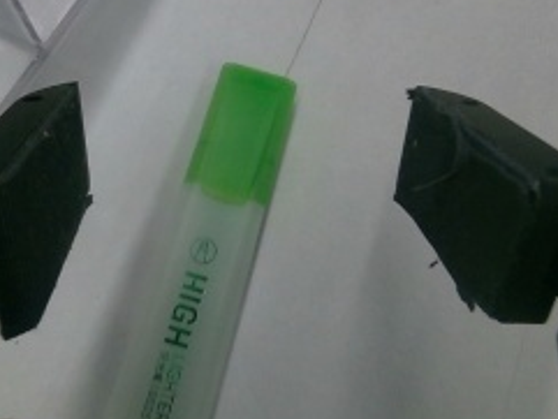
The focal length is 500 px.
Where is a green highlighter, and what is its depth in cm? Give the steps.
Position in the image: (211, 272)
Opposite edges: (170, 253), (249, 278)
Span in pixels = sqrt((249 - 170)^2 + (278 - 253)^2) = 83 px
Actual span: about 2.2 cm
Depth = focal length * actual span / span in pixels = 500 * 2.2 / 83 = 13.3 cm
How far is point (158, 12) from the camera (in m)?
0.170
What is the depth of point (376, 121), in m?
0.159
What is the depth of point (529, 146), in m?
0.082
